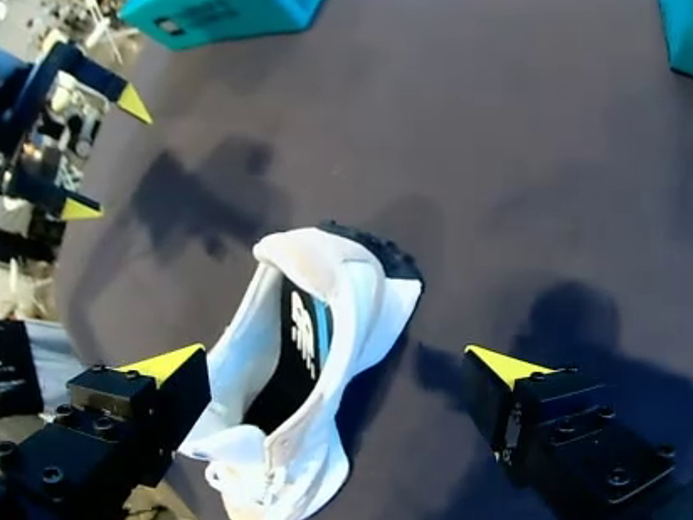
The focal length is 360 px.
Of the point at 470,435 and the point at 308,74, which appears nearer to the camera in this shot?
the point at 470,435

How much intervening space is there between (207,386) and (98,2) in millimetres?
4939

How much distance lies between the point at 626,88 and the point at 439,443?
0.322 meters

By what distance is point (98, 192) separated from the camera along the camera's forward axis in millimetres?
592

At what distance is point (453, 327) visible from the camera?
252 mm

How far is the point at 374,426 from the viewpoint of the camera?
0.269 meters

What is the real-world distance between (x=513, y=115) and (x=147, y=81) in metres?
0.675

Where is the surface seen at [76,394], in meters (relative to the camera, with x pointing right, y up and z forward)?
(-0.068, -0.037, 0.066)

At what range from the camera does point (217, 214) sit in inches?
15.22

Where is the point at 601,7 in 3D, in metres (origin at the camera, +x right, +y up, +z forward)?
(0.246, 0.227, 0.203)

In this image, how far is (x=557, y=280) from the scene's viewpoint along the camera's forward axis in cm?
22.0

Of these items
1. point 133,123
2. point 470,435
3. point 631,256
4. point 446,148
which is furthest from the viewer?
point 133,123

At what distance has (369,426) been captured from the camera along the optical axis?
27.1 cm

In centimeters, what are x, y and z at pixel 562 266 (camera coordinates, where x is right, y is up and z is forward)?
(15.3, -0.8, 21.9)

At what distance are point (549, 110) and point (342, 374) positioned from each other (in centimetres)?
24.8

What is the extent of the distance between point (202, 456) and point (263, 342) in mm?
108

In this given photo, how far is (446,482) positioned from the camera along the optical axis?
0.767 feet

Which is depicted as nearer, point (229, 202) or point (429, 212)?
point (429, 212)

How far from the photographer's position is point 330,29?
13.75 inches

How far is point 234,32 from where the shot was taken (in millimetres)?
415

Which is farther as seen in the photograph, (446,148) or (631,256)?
(446,148)

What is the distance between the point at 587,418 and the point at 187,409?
113 mm

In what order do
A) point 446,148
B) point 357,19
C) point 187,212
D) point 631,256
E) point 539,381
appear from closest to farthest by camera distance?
point 539,381, point 631,256, point 446,148, point 357,19, point 187,212
